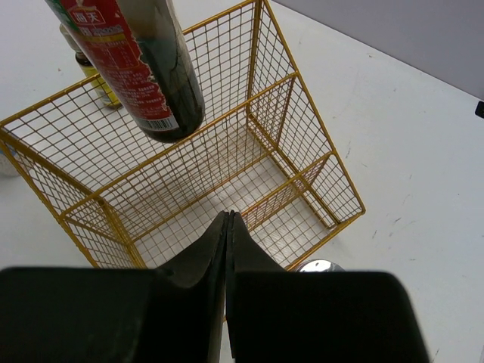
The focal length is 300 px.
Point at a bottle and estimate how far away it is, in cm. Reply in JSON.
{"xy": [136, 68], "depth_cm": 19.2}
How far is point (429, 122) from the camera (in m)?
0.508
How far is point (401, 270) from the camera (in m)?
0.426
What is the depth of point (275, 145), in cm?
43.6
